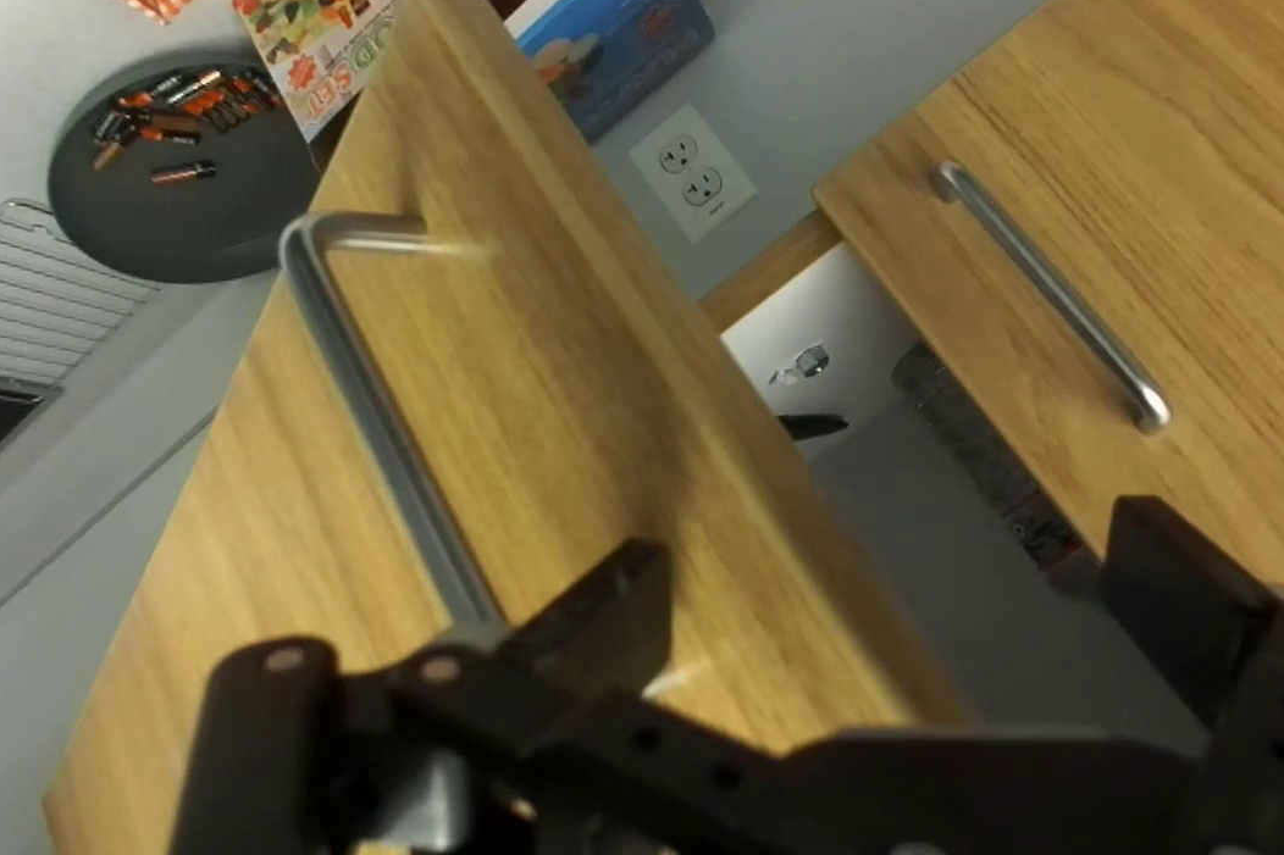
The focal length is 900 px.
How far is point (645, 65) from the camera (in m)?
0.73
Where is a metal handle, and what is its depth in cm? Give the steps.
Position in the image: (959, 188)
Opposite edges: (942, 164), (1164, 423)
Size in pixels = √((1164 − 942)² + (423 − 164)²) = 341 px
Actual size ≈ 10.3 cm
Depth = focal length × actual size / size in pixels = 900 × 10.3 / 341 = 27.2 cm
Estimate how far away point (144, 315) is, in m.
0.93
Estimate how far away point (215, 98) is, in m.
0.74
